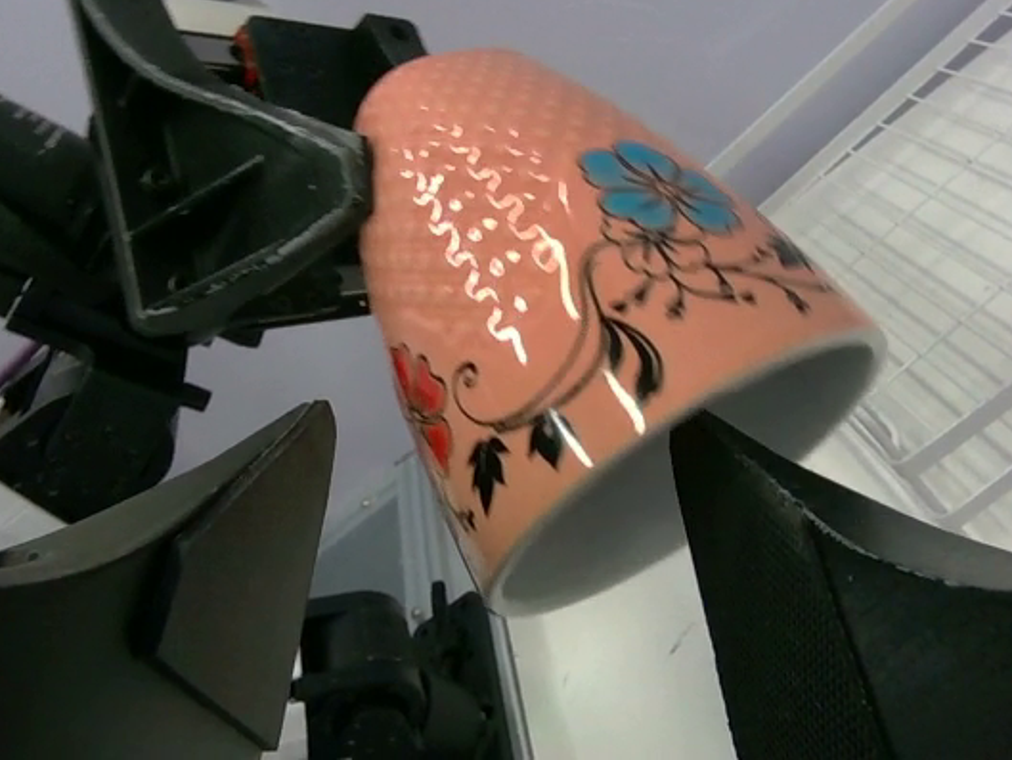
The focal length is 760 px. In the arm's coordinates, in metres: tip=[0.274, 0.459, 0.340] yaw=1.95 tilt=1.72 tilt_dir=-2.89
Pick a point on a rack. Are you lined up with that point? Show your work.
Rack: pixel (1007, 282)
Spot straight below the gripper: (498, 403)
Offset right in the picture ~ 0.132 m
Offset up in the picture ~ 0.249 m
Picture right, in the arm's axes = (cos(yaw), sin(yaw)) = (cos(1.95), sin(1.95)) = (-0.370, 0.929)
Picture up, in the arm's axes = (-sin(yaw), cos(yaw)) = (-0.929, -0.370)
Move = offset right * picture right + offset up * picture up = 0.132 * (-0.370, 0.929) + 0.249 * (-0.929, -0.370) = (-0.280, 0.030) m
New position = tip + move = (0.274, 0.459) + (-0.280, 0.030) = (-0.006, 0.489) m
Length of the move = sqrt((-0.280)**2 + 0.030**2) = 0.282 m
Lined up (within 0.02 m)? 0.282 >= 0.02, so no
